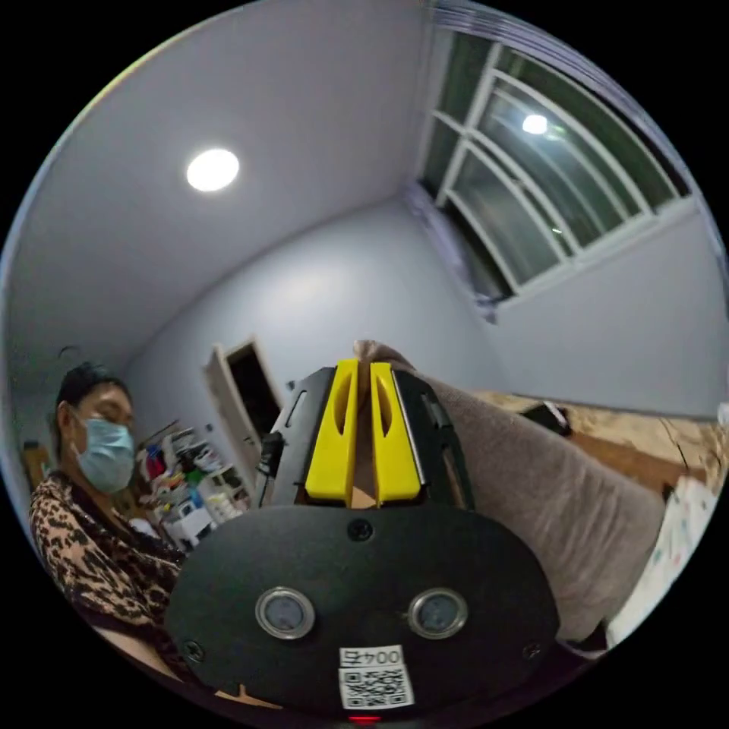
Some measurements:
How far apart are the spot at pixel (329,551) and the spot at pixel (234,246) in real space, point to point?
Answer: 3.17 meters
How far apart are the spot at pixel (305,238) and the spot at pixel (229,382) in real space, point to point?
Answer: 2.15 meters
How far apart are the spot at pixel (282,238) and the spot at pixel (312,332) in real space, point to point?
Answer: 1.47 meters
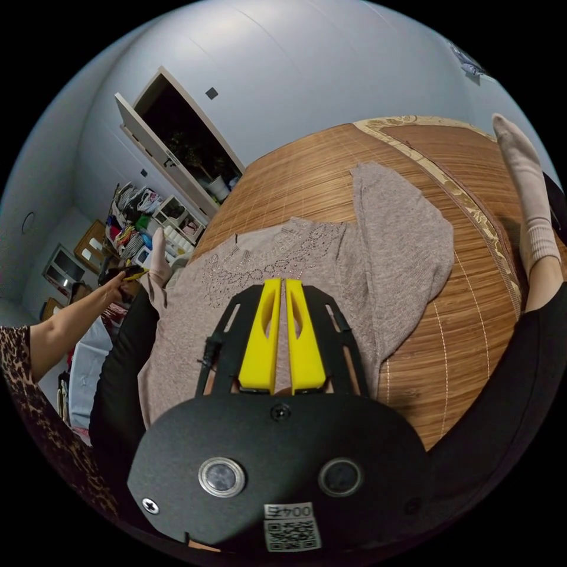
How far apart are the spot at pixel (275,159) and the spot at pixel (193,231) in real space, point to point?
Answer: 1.85 meters
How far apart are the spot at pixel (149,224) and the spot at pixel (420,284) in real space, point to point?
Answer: 2.68 meters
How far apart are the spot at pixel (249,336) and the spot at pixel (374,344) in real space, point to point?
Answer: 0.15 meters
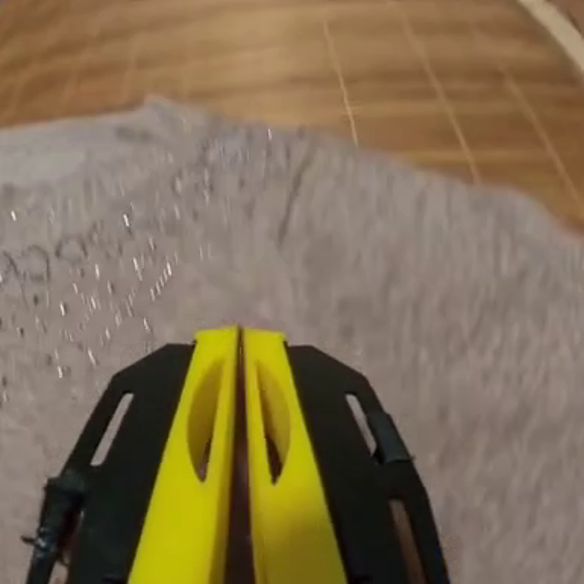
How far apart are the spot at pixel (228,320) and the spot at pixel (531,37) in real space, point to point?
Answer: 0.39 meters
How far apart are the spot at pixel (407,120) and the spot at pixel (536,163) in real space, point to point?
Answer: 0.09 meters
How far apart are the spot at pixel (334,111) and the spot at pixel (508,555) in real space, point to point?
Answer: 0.28 meters
